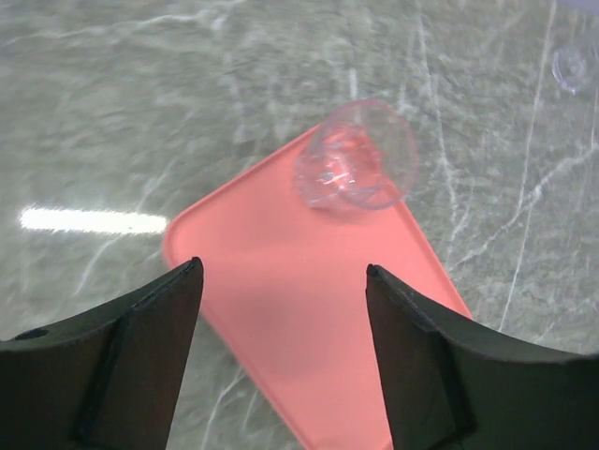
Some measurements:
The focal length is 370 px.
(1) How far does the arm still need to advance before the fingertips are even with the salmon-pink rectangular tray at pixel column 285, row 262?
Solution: 10.9 cm
